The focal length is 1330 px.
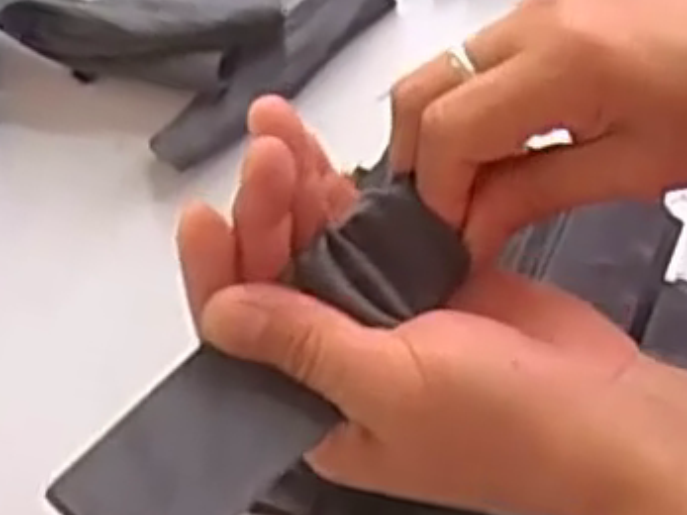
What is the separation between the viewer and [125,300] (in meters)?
0.714

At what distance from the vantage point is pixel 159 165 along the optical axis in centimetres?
72.3

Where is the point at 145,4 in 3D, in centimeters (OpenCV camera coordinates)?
(-10.4, -13.3, 70.9)

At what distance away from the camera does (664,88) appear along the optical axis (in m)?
0.359

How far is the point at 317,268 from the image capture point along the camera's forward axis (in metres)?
0.390

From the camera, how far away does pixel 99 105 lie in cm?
74.3

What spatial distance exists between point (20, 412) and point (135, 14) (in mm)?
210

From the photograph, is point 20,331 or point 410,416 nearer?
point 410,416

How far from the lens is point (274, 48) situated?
72.0 cm

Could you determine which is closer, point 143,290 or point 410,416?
point 410,416

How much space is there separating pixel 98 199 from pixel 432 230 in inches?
14.62

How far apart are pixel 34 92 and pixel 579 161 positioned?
45.7 centimetres

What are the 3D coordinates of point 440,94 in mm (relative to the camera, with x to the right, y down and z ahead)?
(28, -47, 378)

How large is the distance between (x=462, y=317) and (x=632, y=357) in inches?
2.04

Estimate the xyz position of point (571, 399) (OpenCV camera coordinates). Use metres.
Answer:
(0.062, 0.039, 0.364)

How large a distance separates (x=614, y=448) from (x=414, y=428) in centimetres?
5.5

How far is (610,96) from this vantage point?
0.357 meters

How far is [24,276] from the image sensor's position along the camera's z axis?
28.18 inches

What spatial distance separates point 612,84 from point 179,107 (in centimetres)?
40.8

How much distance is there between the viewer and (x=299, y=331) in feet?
1.232
